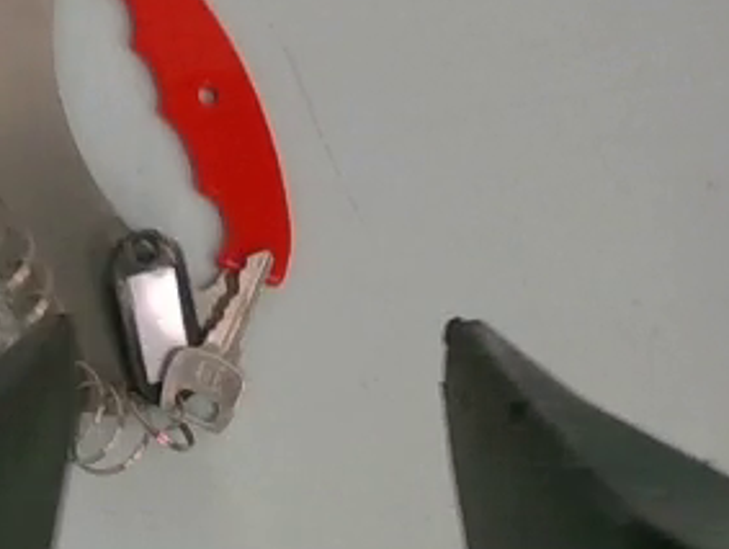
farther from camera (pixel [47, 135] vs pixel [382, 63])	pixel [382, 63]
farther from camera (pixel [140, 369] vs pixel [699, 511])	pixel [140, 369]
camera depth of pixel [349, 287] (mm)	302
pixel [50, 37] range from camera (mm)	281
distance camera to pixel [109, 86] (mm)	286
